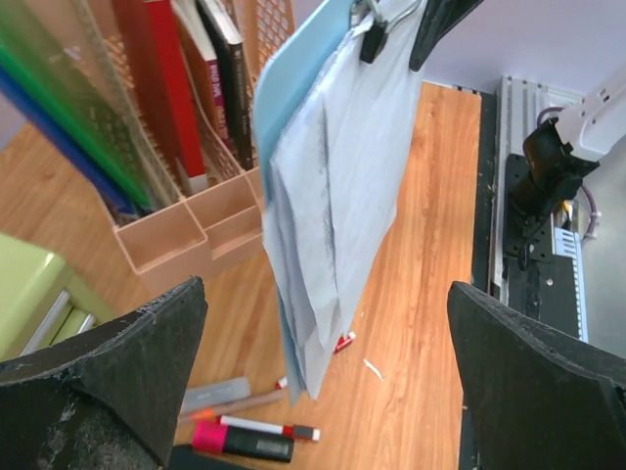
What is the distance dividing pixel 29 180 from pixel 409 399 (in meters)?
0.595

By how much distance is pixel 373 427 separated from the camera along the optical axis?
472 millimetres

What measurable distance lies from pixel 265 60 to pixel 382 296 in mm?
434

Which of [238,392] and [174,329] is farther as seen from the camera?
[238,392]

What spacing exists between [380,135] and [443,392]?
1.234ft

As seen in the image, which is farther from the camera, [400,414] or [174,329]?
[400,414]

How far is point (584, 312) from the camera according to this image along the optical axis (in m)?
0.558

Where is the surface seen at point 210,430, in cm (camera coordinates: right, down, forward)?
(-10.8, 20.7, 44.9)

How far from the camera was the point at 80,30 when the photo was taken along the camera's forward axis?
0.479 metres

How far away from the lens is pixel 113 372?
0.085 metres

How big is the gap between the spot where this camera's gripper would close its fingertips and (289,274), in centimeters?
2.7

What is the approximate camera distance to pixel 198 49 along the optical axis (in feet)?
1.568

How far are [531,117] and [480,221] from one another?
274 mm

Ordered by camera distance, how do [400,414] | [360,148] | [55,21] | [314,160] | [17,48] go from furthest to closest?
[55,21] > [400,414] > [17,48] > [360,148] > [314,160]

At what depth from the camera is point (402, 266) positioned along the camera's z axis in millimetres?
581

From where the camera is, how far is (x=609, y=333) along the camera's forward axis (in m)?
0.546

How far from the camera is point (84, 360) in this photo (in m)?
0.079

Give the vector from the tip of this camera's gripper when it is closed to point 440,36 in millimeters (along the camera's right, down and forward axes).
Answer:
(74, -142, 109)

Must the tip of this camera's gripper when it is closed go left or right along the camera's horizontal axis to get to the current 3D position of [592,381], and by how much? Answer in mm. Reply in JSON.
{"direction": "right", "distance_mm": 41}

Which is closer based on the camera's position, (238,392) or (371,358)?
(238,392)

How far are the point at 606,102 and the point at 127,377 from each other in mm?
559

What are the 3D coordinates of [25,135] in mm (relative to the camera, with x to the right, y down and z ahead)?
(-434, -150, 655)

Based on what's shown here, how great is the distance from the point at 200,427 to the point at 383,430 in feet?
0.661

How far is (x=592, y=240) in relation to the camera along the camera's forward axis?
2.050 feet

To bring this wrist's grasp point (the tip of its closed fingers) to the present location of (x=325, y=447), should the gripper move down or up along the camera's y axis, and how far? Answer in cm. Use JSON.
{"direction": "down", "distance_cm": 21.4}

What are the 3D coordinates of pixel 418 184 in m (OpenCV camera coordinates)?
(0.166, -0.079, 0.659)

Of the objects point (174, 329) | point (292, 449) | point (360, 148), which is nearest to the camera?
point (174, 329)
